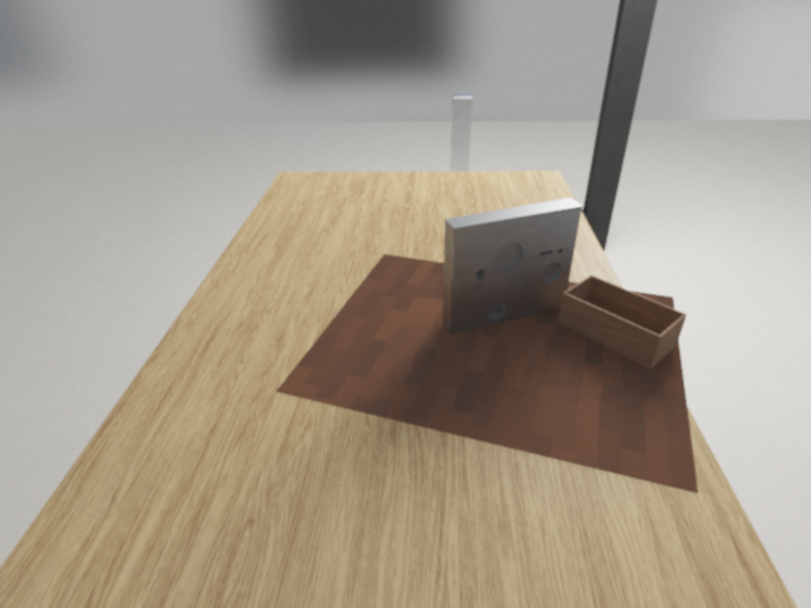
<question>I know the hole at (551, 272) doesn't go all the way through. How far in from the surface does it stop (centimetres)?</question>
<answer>0.8cm.</answer>
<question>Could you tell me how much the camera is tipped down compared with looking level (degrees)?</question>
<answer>33 deg.</answer>
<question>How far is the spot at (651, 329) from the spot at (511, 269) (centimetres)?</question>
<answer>19.6cm.</answer>
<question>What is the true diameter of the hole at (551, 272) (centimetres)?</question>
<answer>3.1cm.</answer>
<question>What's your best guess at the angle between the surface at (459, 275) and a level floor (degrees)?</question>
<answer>90 deg.</answer>
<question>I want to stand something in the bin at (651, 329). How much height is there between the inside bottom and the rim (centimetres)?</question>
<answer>4.4cm.</answer>
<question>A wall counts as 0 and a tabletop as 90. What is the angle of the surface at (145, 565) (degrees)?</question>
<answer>90 deg.</answer>
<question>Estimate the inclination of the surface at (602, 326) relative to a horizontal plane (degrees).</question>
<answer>90 deg.</answer>
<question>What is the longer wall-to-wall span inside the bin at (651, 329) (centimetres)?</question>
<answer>12.4cm.</answer>
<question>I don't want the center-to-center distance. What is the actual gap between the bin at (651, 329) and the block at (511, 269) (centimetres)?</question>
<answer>1.3cm.</answer>
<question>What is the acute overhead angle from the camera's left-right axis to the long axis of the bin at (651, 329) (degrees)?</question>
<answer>48 deg.</answer>
